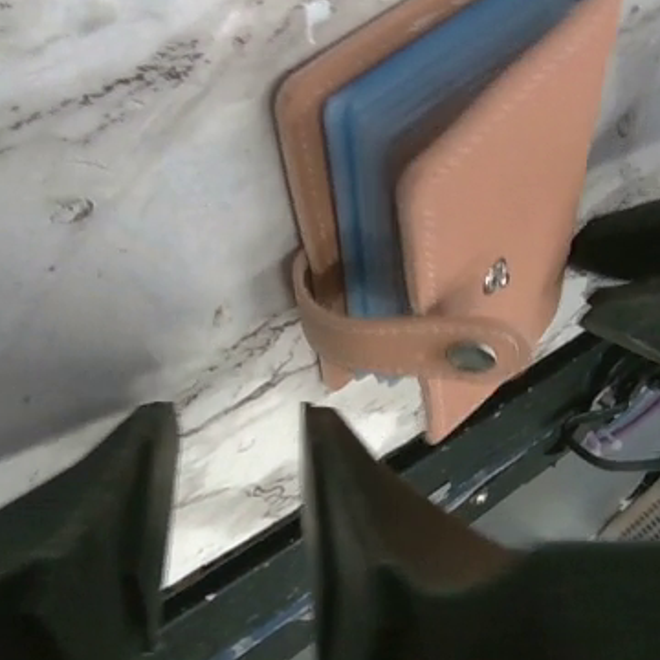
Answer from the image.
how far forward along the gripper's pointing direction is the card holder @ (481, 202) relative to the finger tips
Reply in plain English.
The card holder @ (481, 202) is 0.8 inches ahead.
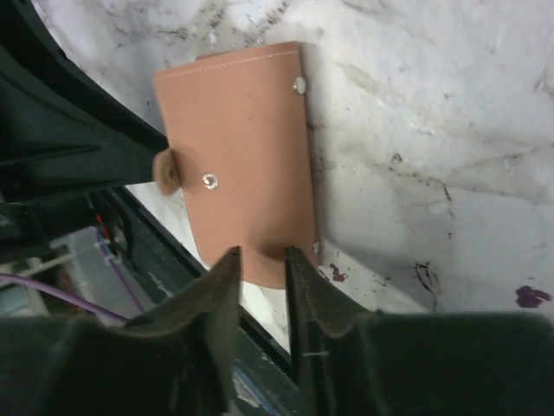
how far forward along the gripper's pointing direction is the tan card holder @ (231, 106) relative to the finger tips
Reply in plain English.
The tan card holder is 1.5 inches ahead.
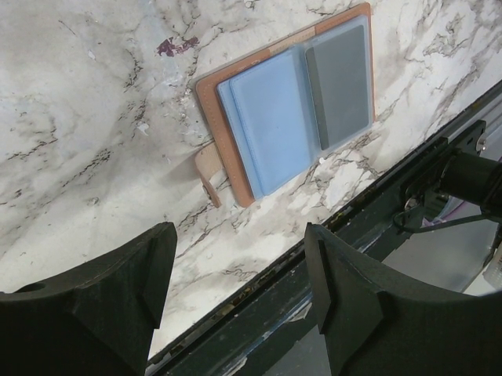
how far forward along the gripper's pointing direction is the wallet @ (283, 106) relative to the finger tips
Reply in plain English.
The wallet @ (283, 106) is 4.2 inches ahead.
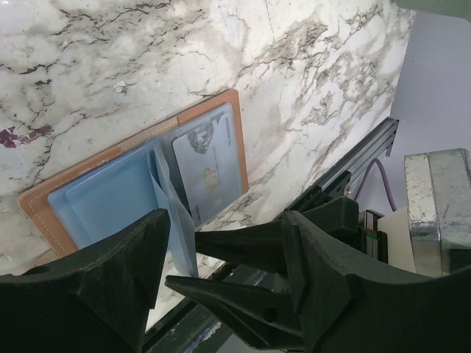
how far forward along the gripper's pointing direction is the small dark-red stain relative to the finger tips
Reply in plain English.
The small dark-red stain is 0.8 inches ahead.
